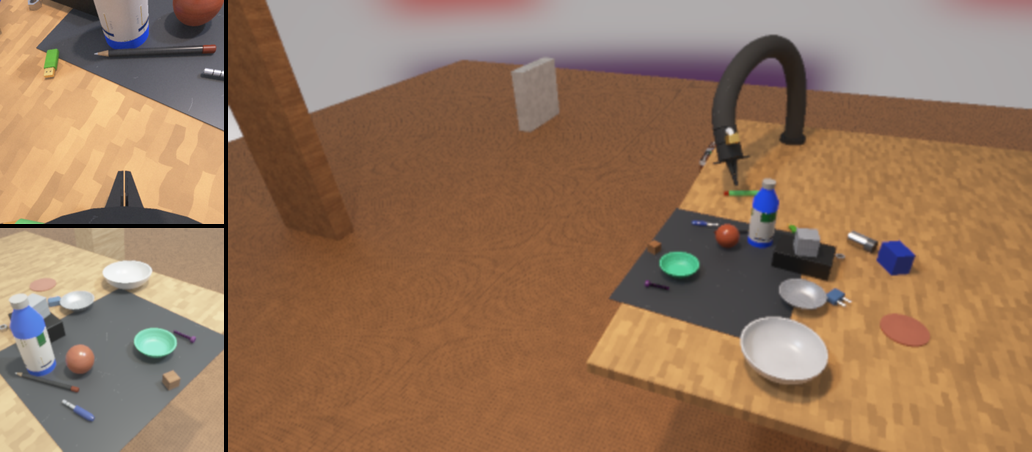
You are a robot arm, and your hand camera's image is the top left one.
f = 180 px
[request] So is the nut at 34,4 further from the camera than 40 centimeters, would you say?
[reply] No
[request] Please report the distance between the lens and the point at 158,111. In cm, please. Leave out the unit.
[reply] 18.9
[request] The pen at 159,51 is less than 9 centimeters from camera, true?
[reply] No
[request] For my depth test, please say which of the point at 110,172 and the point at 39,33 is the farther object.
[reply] point at 39,33
